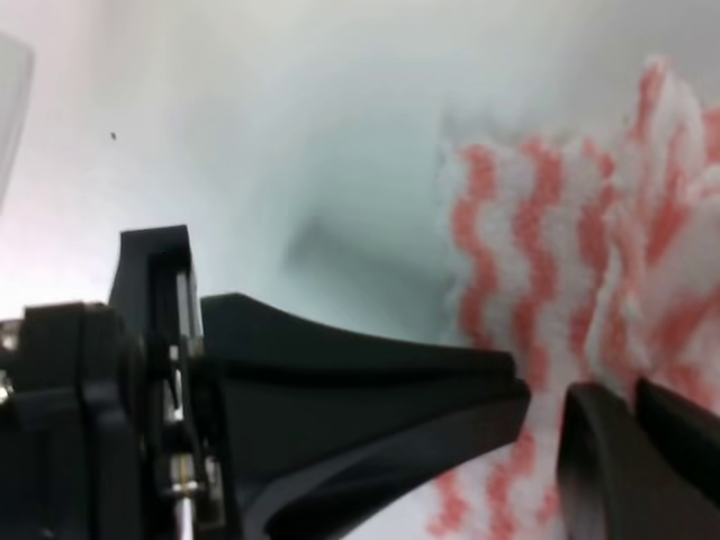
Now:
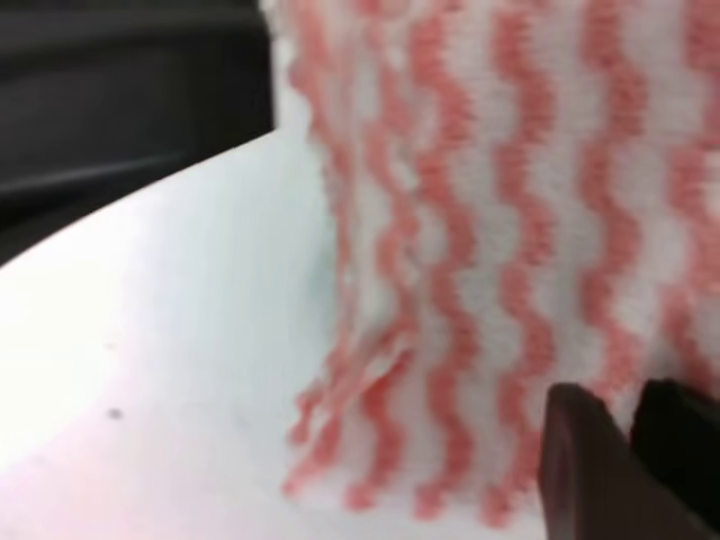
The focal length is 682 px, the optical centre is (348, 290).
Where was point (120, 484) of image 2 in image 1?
out of view
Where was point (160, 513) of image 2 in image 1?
out of view
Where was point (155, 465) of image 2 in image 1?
out of view
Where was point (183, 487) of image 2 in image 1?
out of view
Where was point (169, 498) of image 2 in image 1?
out of view
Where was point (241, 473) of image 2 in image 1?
out of view
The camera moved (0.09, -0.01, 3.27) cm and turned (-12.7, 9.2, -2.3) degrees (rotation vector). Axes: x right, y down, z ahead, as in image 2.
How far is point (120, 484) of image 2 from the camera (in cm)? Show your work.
Same point in image 1: out of view, so can't triangulate
Estimated depth ≈ 21.2 cm
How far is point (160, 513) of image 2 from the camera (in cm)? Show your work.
Same point in image 1: out of view, so can't triangulate
Estimated depth ≈ 20.8 cm
